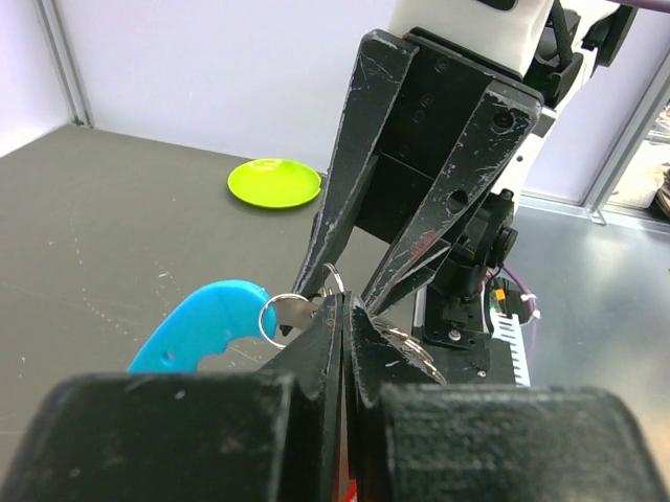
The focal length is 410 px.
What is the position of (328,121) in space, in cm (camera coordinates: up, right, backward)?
(23.5, -2.2, -74.0)

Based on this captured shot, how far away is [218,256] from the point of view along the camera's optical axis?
0.541 m

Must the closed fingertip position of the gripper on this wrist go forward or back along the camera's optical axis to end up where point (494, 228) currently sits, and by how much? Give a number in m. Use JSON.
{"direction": "forward", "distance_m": 0.268}

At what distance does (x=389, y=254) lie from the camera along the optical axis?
0.544ft

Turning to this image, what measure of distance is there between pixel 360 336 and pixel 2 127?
87.8 centimetres

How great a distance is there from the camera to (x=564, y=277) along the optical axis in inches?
22.84

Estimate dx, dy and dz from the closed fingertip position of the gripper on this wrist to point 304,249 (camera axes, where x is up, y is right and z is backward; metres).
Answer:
(0.022, -0.051, -0.421)

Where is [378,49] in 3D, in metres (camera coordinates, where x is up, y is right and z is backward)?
(0.075, 0.014, -0.151)

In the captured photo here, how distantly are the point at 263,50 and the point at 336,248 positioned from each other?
0.630m

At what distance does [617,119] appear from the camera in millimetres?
648

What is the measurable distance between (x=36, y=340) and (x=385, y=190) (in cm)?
42.0

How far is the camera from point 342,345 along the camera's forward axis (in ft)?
0.319

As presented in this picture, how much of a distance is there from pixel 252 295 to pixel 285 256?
1.294 feet

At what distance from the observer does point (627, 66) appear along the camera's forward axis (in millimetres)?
599

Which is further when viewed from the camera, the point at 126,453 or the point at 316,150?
the point at 316,150

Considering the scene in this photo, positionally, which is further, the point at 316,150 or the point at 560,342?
the point at 316,150

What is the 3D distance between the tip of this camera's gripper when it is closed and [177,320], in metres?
0.071

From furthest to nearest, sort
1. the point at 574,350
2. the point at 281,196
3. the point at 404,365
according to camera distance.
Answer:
the point at 281,196, the point at 574,350, the point at 404,365

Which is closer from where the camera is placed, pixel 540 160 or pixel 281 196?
pixel 281 196

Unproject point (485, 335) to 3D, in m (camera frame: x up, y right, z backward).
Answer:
(-0.097, 0.167, -0.471)

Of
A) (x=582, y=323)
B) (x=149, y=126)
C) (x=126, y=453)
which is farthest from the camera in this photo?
(x=149, y=126)

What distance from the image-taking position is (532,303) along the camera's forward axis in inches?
20.69

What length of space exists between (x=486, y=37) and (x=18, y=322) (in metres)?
0.510

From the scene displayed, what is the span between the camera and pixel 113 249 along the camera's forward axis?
0.532 meters

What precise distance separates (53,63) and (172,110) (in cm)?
23.3

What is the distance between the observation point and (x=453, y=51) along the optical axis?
0.505 ft

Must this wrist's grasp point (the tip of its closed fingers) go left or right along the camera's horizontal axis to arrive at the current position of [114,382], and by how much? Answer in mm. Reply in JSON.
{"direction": "left", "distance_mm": 20}
